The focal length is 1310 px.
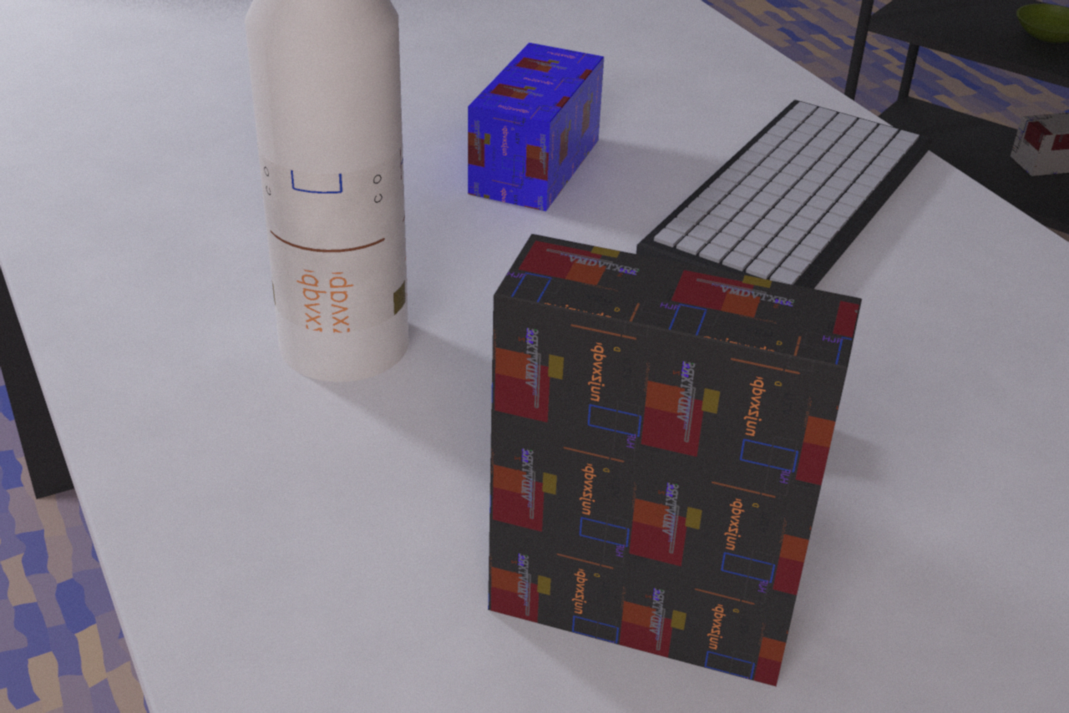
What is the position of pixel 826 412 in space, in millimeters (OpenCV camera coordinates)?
(125, 24, 561)

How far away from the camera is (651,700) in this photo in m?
0.660

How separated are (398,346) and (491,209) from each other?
21.1 centimetres

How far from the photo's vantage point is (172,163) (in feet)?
3.556

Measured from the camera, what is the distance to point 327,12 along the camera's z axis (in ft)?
2.351

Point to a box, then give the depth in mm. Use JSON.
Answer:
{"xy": [534, 125], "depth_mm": 1000}

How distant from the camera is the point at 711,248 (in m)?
0.974

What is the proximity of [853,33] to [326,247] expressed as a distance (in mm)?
2685

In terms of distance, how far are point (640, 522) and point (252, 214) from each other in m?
0.513

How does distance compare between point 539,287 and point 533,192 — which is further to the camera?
point 533,192

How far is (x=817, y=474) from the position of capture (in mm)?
582

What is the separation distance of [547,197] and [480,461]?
0.997 feet

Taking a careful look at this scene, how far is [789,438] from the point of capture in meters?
0.575

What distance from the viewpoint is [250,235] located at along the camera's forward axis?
99.9 cm

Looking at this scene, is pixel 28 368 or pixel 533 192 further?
pixel 28 368

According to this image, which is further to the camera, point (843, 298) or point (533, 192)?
point (533, 192)

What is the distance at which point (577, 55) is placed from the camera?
109.1cm

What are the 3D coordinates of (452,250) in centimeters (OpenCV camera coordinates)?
(-6.2, -8.1, 99.2)
